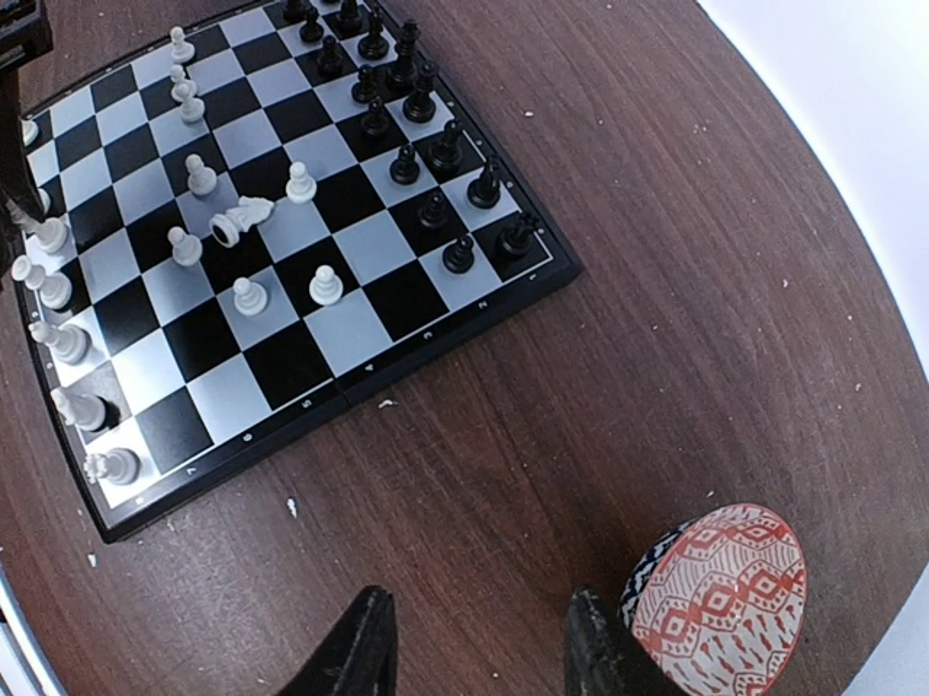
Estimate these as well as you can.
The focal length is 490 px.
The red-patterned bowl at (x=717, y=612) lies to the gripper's right.
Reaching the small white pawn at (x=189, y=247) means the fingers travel 13.9 cm left, 4.6 cm up and 14.7 cm forward.
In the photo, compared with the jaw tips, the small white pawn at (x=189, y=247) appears higher.
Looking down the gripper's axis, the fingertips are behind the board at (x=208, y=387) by 11.5 cm.
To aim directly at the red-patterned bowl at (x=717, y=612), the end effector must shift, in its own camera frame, down.
